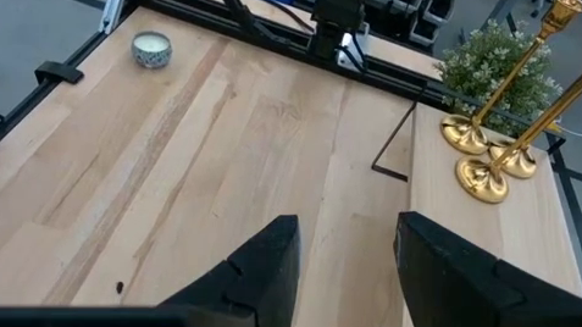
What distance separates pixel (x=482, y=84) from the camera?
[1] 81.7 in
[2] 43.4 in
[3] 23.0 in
3
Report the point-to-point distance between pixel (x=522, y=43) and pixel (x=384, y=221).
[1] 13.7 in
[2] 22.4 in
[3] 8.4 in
1
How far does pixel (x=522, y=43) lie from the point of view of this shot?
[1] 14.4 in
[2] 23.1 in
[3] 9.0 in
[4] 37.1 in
2
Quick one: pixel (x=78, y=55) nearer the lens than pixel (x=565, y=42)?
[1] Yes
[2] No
1
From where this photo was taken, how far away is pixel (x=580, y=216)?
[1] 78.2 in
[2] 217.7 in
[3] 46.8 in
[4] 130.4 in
1
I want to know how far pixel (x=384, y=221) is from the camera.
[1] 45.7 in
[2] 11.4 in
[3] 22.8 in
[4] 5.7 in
3
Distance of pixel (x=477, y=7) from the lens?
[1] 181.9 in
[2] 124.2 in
2
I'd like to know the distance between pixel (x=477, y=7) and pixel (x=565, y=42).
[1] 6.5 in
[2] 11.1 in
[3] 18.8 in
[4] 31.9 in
4
